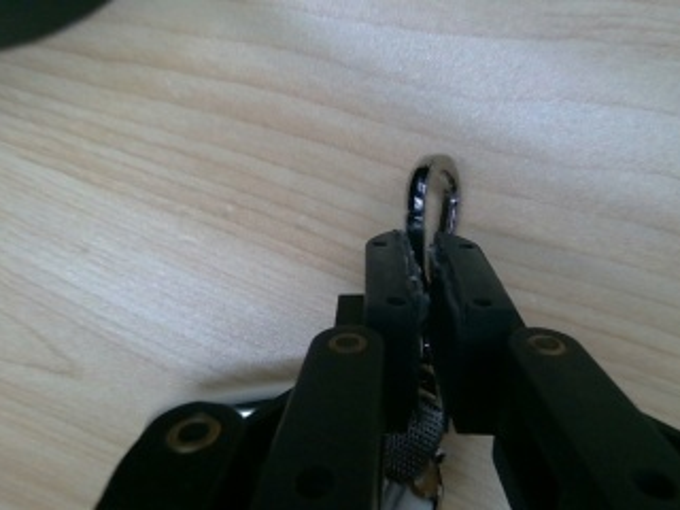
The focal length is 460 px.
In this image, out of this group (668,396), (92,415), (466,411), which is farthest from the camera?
(92,415)

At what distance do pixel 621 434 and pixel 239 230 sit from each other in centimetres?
9.9

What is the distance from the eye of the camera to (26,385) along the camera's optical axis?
136 millimetres

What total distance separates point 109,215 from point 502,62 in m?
0.112

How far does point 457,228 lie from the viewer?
11.2 cm

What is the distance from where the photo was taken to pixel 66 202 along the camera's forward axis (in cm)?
13.2

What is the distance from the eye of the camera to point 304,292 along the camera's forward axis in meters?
0.124

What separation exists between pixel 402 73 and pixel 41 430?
0.139m

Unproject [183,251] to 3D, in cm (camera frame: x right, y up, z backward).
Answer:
(-4.2, 0.1, -12.8)

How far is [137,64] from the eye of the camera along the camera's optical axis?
12.8 centimetres

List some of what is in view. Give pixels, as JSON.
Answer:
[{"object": "small shiny metal clasp ring", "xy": [434, 196]}]

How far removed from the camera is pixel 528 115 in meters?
0.115

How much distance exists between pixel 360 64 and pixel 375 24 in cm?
1.1

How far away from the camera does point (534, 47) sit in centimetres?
11.4

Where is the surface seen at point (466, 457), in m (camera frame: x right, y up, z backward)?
(0.034, -0.054, -0.120)

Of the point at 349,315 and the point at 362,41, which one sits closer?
the point at 349,315

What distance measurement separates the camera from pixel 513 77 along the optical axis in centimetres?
11.5

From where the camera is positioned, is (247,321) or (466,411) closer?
(466,411)
